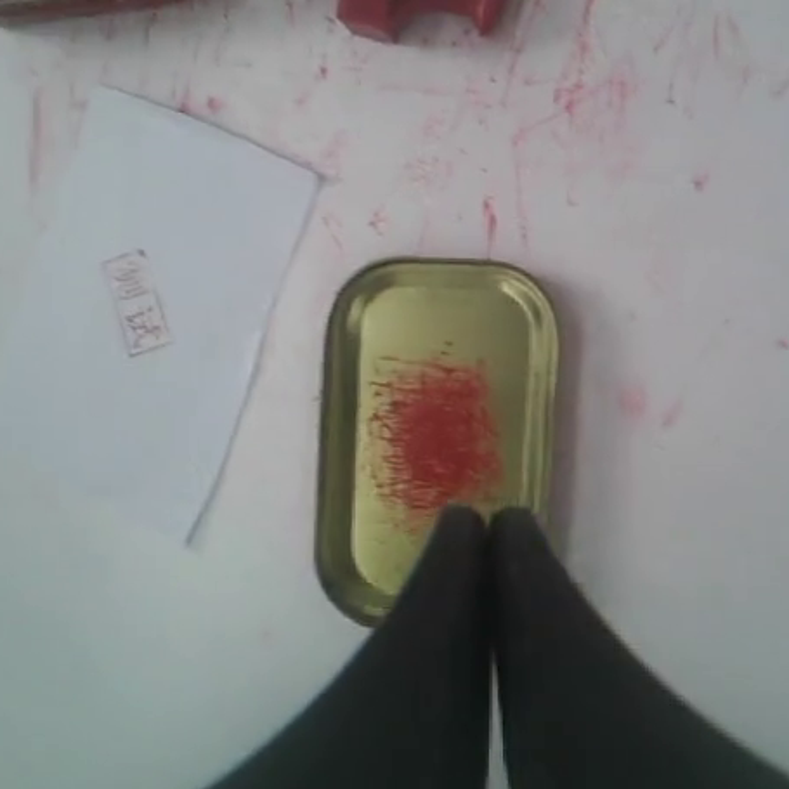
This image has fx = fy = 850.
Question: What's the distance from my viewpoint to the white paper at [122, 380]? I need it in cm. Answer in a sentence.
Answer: Seen from the camera, the white paper at [122, 380] lies at a depth of 33.6 centimetres.

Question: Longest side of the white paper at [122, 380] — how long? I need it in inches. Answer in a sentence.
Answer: The longest visible dimension of the white paper at [122, 380] is 6.0 inches.

